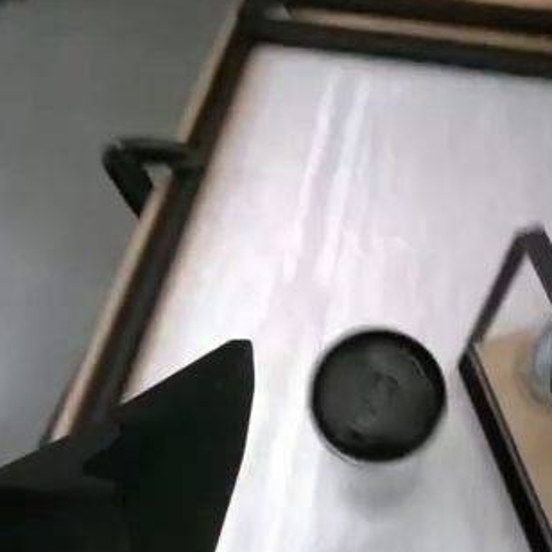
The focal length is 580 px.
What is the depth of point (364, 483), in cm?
35.7
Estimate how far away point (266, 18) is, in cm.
52.7
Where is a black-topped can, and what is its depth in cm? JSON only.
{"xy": [379, 402], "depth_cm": 22.6}
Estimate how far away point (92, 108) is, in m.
1.594
